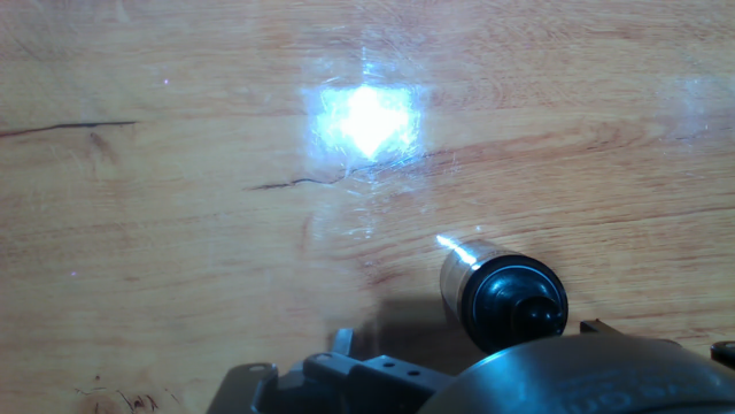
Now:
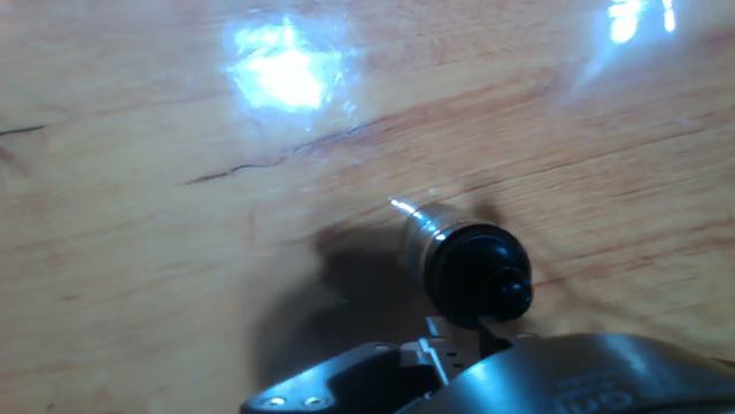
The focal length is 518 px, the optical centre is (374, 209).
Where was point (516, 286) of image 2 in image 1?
[547, 316]
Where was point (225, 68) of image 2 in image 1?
[301, 90]
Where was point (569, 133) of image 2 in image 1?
[625, 190]
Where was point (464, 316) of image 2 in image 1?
[491, 344]
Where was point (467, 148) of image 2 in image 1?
[519, 191]
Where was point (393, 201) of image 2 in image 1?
[439, 233]
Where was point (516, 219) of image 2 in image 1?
[563, 268]
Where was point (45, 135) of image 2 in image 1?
[135, 129]
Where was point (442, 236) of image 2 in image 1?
[479, 263]
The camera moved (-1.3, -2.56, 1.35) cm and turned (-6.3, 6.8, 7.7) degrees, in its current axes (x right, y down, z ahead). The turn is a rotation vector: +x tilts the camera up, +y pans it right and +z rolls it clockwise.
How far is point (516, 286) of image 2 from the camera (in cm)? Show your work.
Same point in image 1: (547, 316)
Lens distortion: small
Corrected for the turn = (547, 316) rotated by (6.3, -6.8, -7.7) degrees = (488, 236)
Disparity in y = 236 − 286 = -50 px
Pixels from centre = 236 − 209 = 27 px
Depth = (focal length × move down − pixels from centre × move ahead) / disparity = (518 × (-2.56) − 27 × 1.35) / (-50) = (-1326.08 − 36.45) / (-50) = -1362.53 / (-50) = 27.3 cm
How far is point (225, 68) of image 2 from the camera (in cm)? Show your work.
Same point in image 1: (301, 90)
Lens distortion: small
Corrected for the turn = (301, 90) rotated by (6.3, -6.8, -7.7) degrees = (213, 40)
Disparity in y = 40 − 68 = -28 px
Pixels from centre = 40 − 209 = -169 px
Depth = (focal length × move down − pixels from centre × move ahead) / disparity = (518 × (-2.56) − (-169) × 1.35) / (-28) = (-1326.08 − (-228.15)) / (-28) = -1097.93 / (-28) = 39.2 cm
